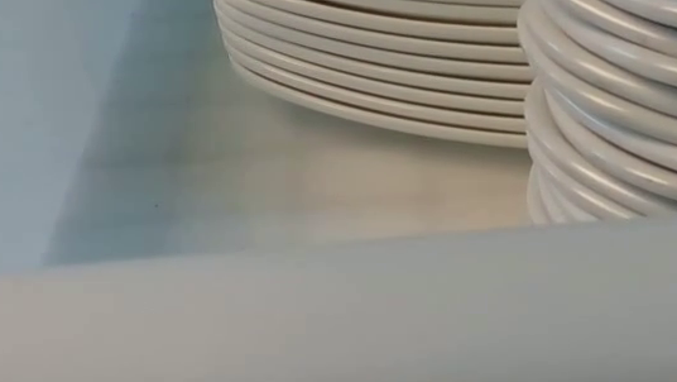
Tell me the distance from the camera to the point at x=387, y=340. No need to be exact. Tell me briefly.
Estimated at 5 in.
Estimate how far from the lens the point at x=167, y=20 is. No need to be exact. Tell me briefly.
It's 21 in away.
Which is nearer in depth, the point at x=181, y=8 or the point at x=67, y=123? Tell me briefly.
Should be the point at x=67, y=123.
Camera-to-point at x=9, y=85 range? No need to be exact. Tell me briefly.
The point at x=9, y=85 sits about 16 in away.
